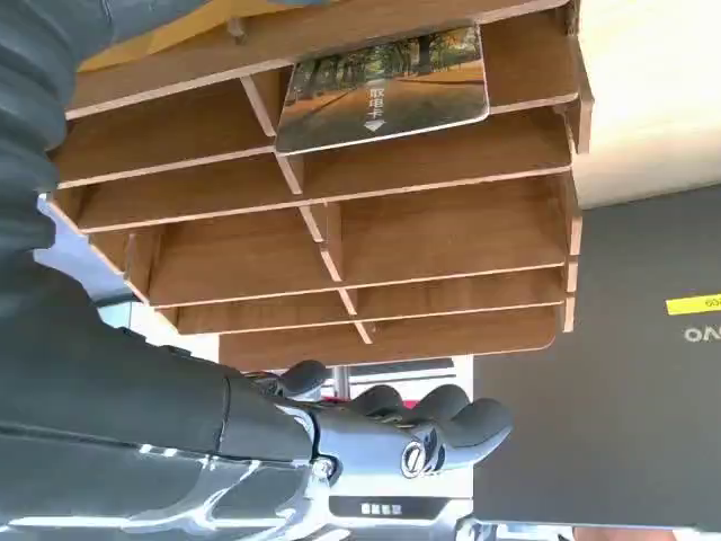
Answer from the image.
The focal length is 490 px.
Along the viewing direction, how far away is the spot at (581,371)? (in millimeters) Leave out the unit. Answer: 334
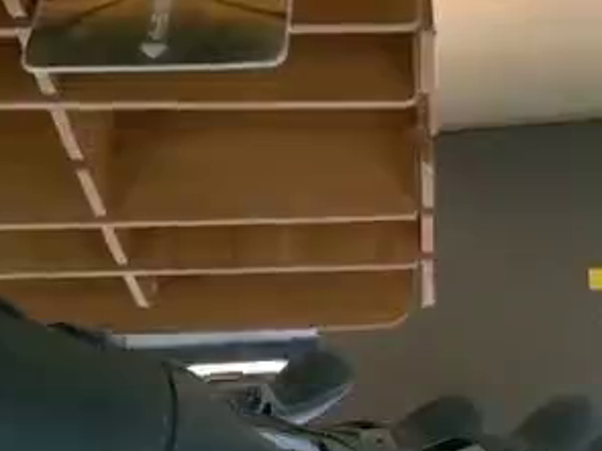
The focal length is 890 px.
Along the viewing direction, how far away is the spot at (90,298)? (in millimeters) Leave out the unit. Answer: 335
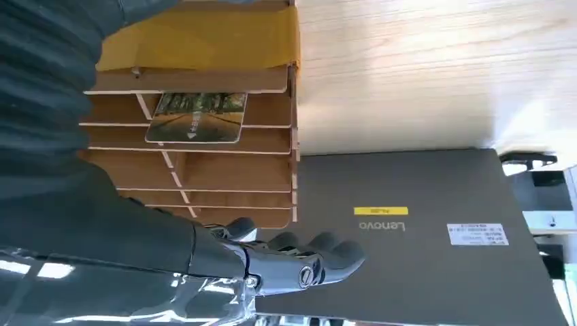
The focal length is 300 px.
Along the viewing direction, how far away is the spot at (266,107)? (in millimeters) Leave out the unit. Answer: 205
